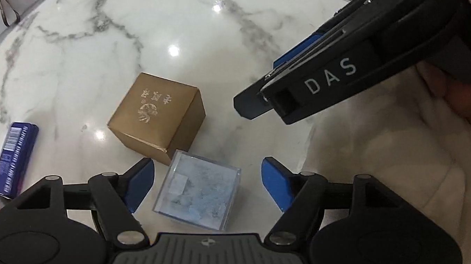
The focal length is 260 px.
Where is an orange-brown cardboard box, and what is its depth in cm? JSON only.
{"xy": [159, 117], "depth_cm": 19.0}
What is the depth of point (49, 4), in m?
0.417
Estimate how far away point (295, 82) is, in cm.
8.6
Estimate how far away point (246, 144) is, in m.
0.217
